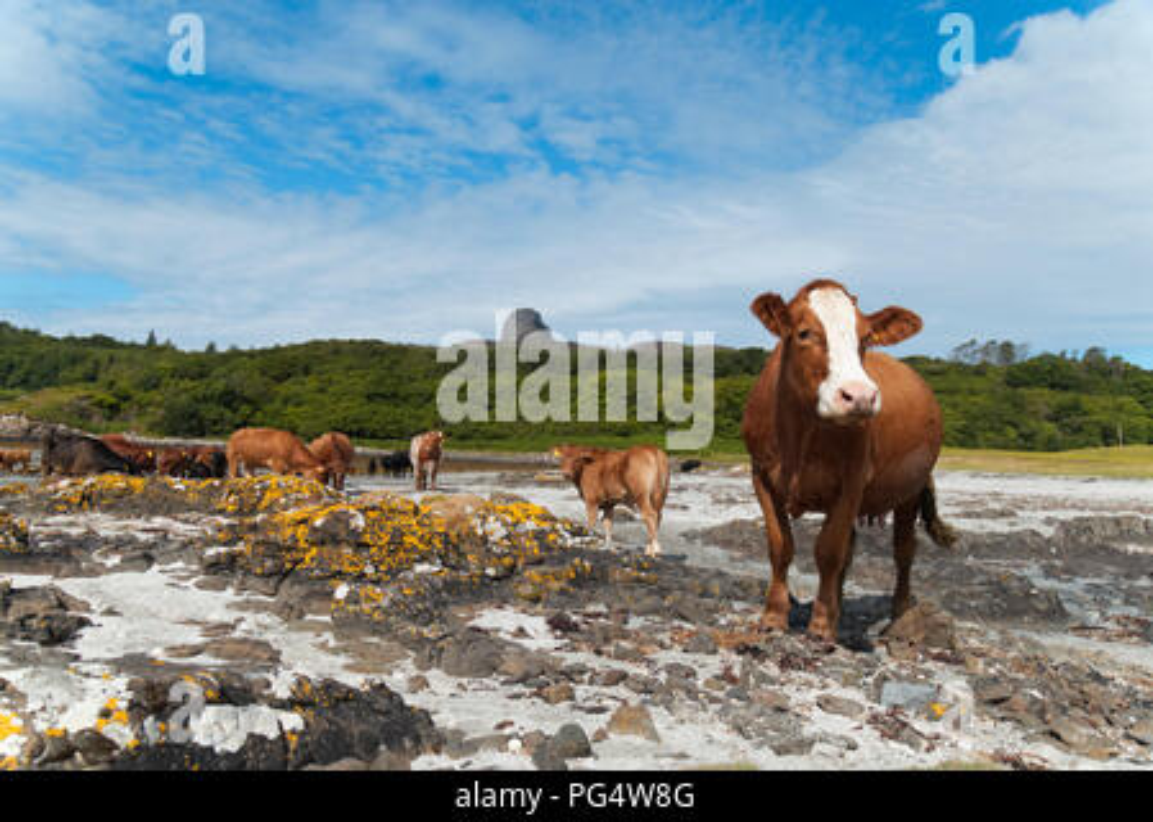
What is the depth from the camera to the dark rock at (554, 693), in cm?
468.4
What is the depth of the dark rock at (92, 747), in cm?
327.3
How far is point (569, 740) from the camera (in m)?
3.82
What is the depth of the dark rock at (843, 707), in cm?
474.2
